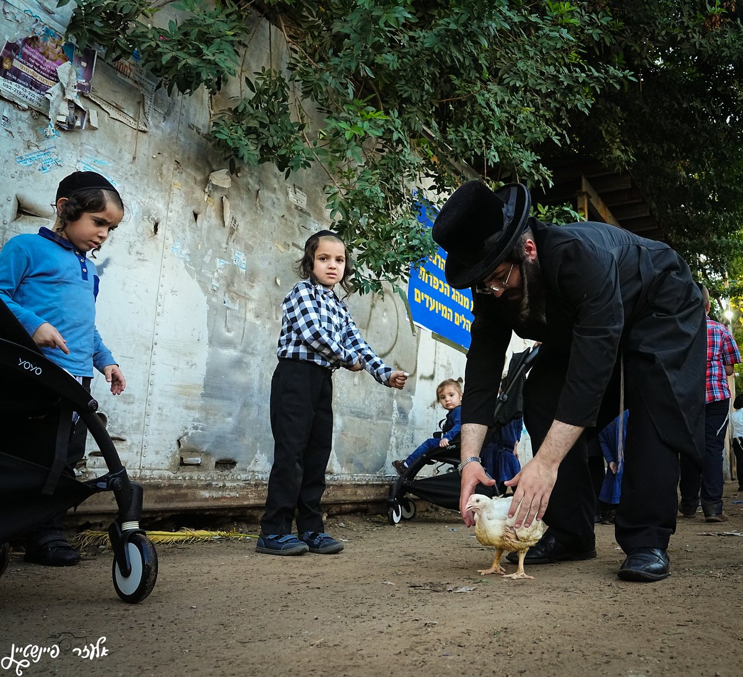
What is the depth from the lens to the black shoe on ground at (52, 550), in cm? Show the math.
Edge pixels: (24, 556), (80, 556)
Real size across the line of sight ≈ 24.9 cm
Size in pixels = 80 − 24 = 56 px
Focal length ≈ 690 px
Distance from the camera = focal length × real size ÷ size in pixels = 690 × 24.9 ÷ 56 = 306.8 cm
